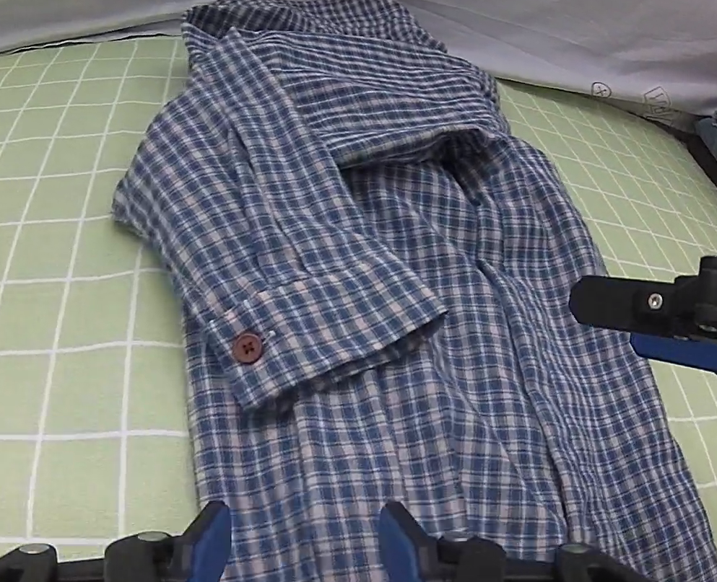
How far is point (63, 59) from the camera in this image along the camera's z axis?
0.447m

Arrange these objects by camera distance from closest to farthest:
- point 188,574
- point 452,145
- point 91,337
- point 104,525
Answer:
point 188,574 → point 104,525 → point 91,337 → point 452,145

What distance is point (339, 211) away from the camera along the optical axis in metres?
0.314

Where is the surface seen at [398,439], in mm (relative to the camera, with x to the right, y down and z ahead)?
(21, 75, 268)

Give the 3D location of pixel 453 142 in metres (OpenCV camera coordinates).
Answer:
(0.069, -0.108, 0.376)

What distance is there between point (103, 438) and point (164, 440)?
0.033m

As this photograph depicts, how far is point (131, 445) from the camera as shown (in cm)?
25.0

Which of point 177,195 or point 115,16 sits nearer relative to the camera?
point 177,195

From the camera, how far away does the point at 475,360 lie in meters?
0.317

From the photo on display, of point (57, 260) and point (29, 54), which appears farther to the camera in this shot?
point (29, 54)

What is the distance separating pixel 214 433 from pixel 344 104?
0.244 m

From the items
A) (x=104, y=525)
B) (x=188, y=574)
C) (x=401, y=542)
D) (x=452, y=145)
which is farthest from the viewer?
(x=452, y=145)

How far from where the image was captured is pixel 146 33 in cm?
46.0

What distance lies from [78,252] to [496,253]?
28.5 cm

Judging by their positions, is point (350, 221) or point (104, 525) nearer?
point (104, 525)

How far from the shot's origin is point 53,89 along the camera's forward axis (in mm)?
450

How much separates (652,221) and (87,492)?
609 millimetres

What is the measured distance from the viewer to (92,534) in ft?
0.702

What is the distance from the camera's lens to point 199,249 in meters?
0.297

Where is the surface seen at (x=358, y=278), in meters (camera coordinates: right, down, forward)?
(0.000, -0.007, 0.294)

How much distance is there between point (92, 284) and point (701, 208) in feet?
2.328

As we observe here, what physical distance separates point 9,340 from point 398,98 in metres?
0.307

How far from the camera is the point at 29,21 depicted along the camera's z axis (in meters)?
0.399
